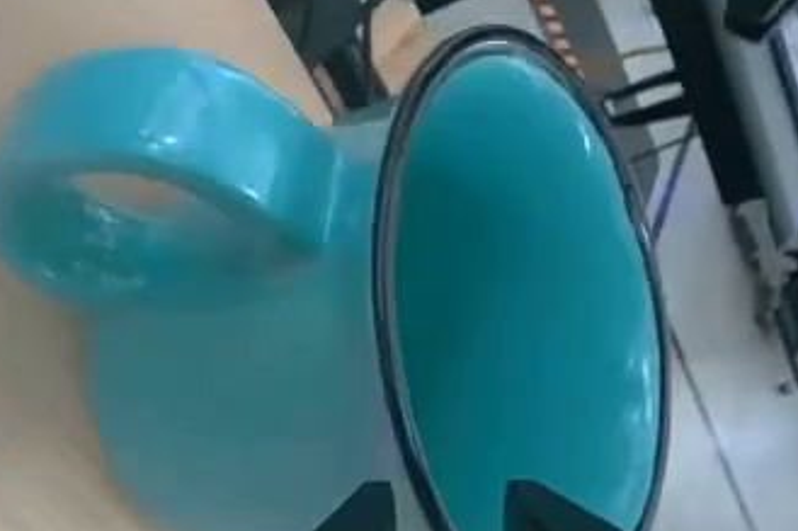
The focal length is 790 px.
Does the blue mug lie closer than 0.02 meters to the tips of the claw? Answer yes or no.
No
